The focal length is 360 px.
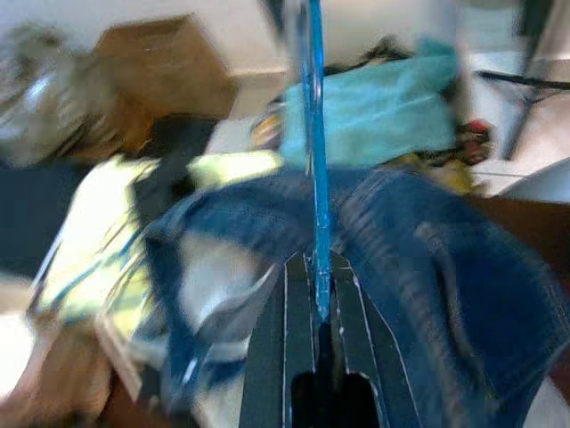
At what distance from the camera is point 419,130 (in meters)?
0.53

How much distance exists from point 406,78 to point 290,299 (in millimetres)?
605

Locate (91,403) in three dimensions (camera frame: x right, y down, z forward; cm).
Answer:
(-23.5, 23.0, 43.4)

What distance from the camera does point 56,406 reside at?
15.76 inches

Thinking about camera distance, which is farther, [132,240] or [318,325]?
[132,240]

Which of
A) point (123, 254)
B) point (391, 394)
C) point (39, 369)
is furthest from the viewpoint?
point (123, 254)

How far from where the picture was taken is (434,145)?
0.53m

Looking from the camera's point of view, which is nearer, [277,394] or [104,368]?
[277,394]

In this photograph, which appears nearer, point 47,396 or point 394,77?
point 47,396

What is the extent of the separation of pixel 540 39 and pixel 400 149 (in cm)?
82.6

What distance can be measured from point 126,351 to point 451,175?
50.8 cm

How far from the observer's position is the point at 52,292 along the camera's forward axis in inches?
20.58

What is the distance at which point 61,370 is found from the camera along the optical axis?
40.0 centimetres

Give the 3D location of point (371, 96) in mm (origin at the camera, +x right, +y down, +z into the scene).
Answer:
(141, -189, 596)

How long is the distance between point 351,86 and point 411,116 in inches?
5.12

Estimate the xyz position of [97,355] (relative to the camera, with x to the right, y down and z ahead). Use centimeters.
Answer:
(-23.5, 17.9, 44.9)

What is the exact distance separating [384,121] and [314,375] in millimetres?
525

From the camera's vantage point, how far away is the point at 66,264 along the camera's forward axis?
0.54 metres

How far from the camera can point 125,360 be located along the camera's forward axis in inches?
17.45

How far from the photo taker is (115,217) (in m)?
0.54

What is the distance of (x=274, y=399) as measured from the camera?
6.3cm

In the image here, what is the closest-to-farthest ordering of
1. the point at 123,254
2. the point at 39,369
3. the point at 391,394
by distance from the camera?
the point at 391,394
the point at 39,369
the point at 123,254

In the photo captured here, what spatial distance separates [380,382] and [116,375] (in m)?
0.50
